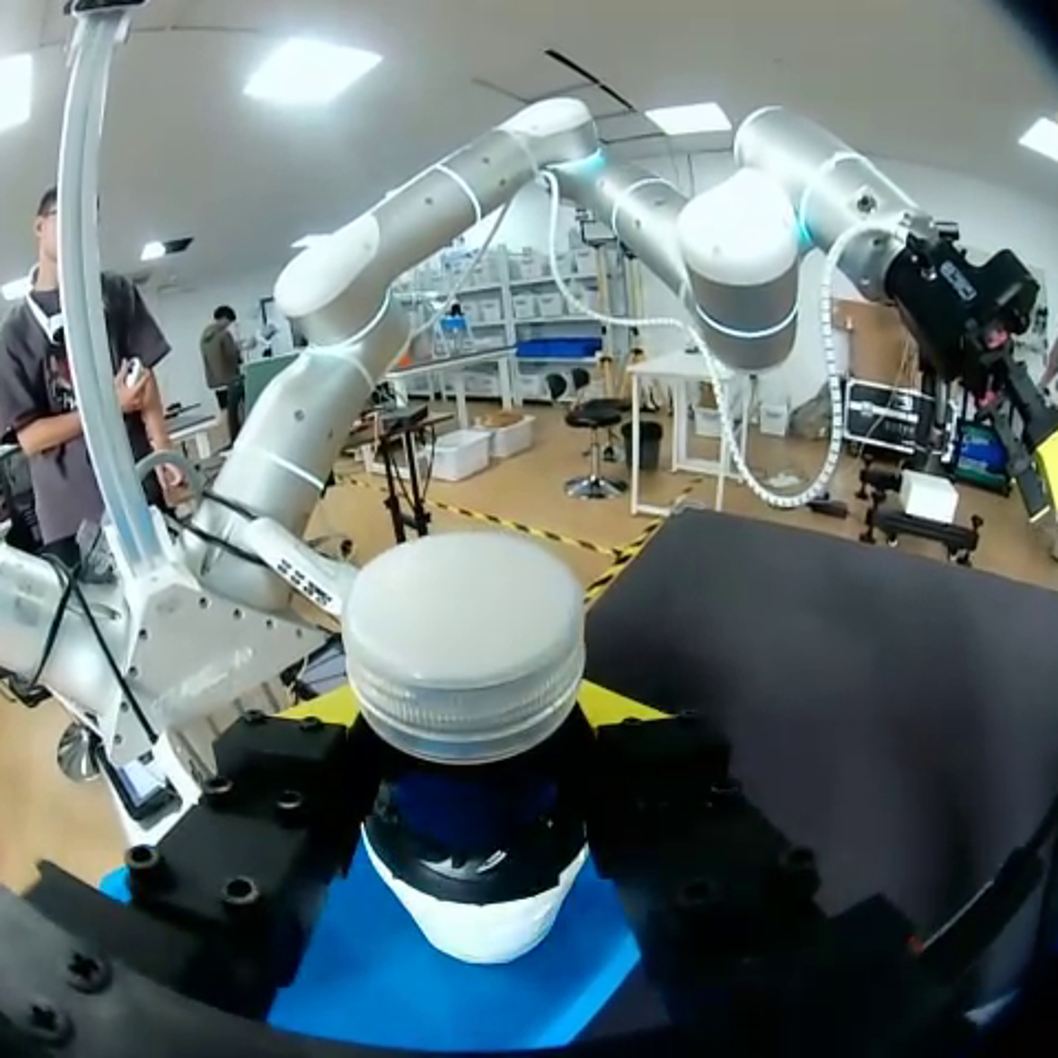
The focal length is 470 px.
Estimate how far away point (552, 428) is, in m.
3.79
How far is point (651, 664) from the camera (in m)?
0.33
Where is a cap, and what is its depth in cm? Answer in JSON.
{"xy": [461, 622], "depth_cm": 7.5}
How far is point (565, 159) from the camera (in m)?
0.48
